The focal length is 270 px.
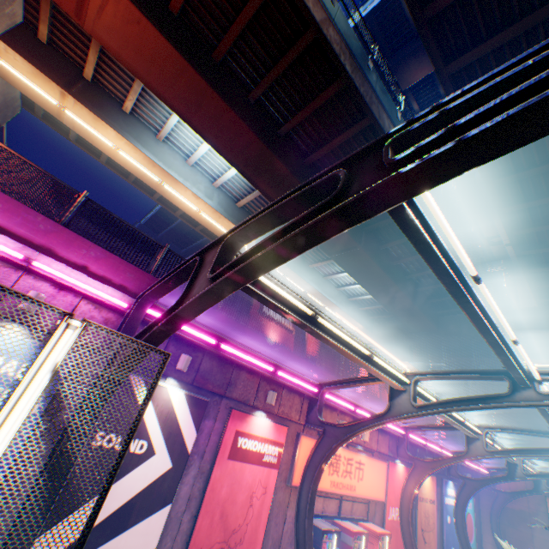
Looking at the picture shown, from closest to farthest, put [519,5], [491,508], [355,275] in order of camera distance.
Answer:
[519,5] → [355,275] → [491,508]

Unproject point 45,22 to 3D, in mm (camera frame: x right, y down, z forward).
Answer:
(-8803, -9659, 10531)

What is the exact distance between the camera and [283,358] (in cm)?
1066

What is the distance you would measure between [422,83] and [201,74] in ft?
68.0

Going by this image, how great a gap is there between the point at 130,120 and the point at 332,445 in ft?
52.9

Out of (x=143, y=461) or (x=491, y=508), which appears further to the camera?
(x=491, y=508)

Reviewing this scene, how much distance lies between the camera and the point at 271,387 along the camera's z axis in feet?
32.6

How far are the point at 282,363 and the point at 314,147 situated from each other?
938 centimetres

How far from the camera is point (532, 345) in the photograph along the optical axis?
57.8 ft

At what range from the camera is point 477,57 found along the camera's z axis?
26.9ft

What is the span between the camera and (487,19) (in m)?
7.71

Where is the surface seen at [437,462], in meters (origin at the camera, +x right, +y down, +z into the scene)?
(7.35, 8.47, 12.34)

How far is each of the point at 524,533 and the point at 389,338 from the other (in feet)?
51.7

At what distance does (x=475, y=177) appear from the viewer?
26219 mm

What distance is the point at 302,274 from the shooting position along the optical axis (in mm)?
19594

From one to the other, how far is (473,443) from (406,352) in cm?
1143

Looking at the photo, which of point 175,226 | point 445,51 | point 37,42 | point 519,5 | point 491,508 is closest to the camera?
point 519,5

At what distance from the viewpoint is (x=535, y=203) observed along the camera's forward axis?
11547 millimetres

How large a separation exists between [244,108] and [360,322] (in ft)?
61.8

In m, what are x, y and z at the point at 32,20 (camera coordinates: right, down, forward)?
(-9.67, -10.15, 10.95)

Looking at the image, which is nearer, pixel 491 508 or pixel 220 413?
pixel 220 413

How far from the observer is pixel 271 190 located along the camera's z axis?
13094 millimetres

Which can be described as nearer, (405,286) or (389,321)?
(405,286)
